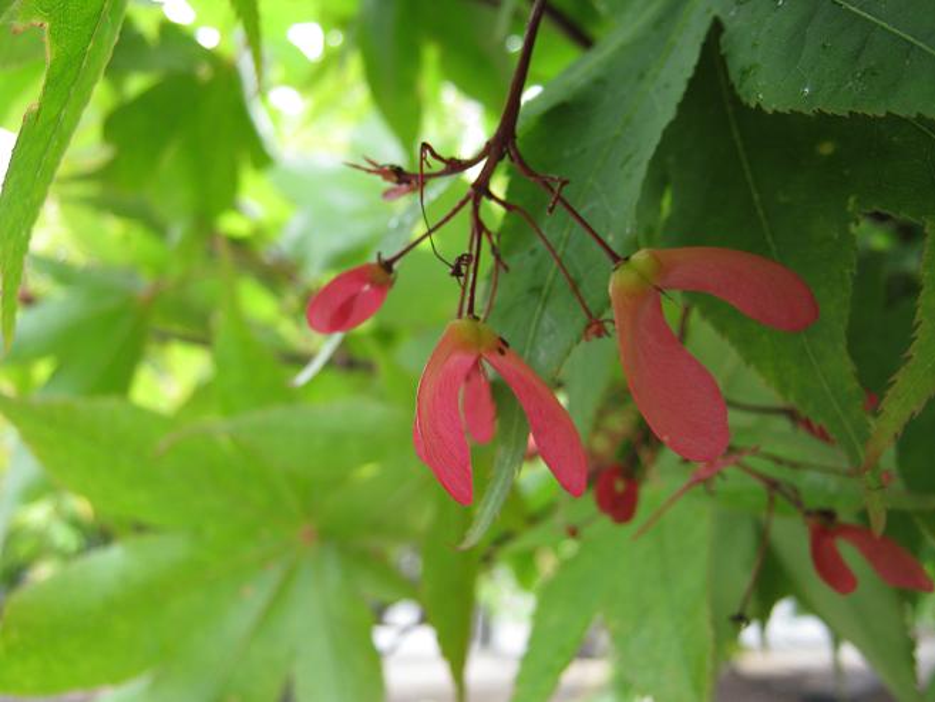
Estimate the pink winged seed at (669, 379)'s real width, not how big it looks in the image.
Roughly 7 millimetres.
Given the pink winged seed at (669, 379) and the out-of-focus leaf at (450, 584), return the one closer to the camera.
The pink winged seed.
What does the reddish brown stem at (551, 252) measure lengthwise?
Roughly 18 millimetres.
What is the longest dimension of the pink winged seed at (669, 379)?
Roughly 19 millimetres.
